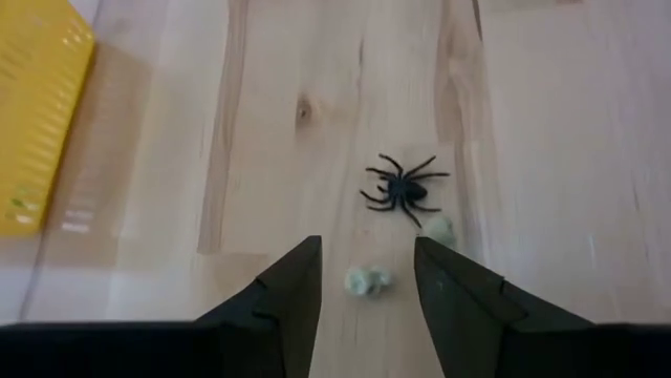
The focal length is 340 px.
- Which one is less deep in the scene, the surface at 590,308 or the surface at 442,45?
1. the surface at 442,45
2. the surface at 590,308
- 2
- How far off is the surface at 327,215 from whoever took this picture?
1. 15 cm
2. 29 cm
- 1
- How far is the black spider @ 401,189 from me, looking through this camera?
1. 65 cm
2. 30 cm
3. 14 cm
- 3
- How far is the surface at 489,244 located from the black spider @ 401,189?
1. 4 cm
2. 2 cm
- 1
